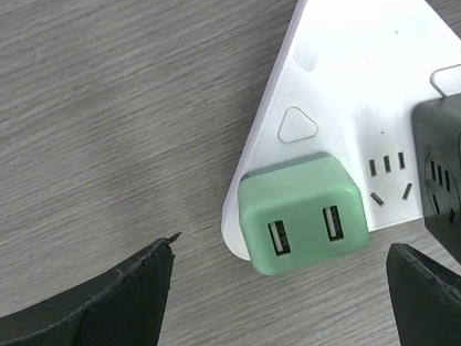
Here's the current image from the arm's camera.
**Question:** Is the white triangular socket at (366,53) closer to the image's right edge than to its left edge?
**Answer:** yes

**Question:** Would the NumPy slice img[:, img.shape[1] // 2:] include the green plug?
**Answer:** yes

